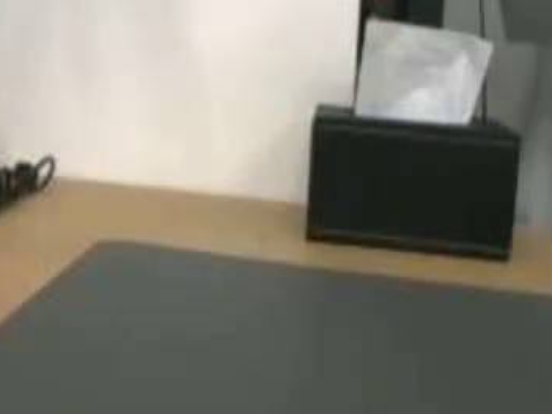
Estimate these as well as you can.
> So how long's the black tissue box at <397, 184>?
18.9 centimetres.
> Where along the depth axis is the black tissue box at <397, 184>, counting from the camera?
72.6 centimetres.
